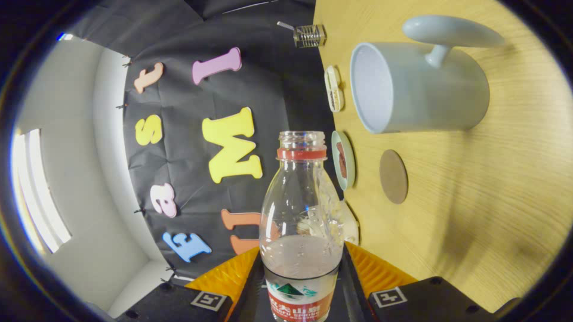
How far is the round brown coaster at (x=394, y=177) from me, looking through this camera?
~31.5 cm
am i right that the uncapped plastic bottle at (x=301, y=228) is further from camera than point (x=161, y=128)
Nope
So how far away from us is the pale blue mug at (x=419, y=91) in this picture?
~9.8 cm
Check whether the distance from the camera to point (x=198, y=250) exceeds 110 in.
Nope
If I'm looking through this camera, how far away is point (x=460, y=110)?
~10.0 cm
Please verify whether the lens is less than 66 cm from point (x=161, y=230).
Nope
